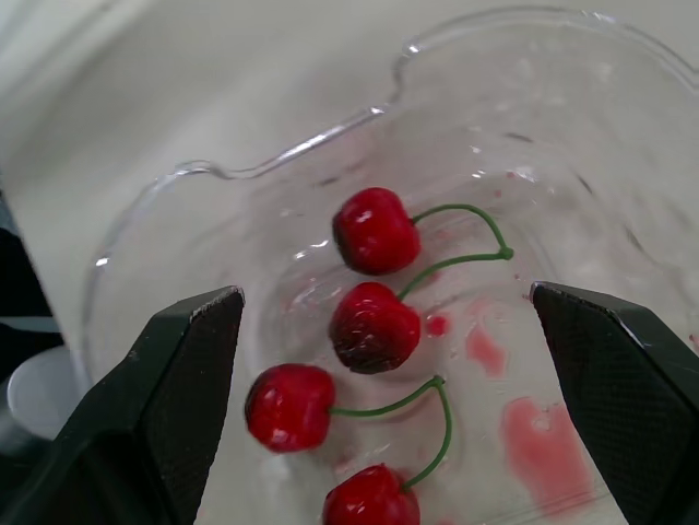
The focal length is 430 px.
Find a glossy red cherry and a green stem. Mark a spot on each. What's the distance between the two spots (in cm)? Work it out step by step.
Glossy red cherry: at (377, 237), depth ≈ 14.4 cm
Green stem: at (438, 382), depth ≈ 15.3 cm
Difference in the image plane ≈ 5.6 cm
Depth difference = 15.3 - 14.4 = 0.9 cm
Distance = √(difference in the image plane² + depth difference²) = √(5.6² + 0.9²) = 5.7 cm
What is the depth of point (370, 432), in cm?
15.7
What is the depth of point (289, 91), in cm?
19.1
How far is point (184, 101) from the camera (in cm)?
20.6
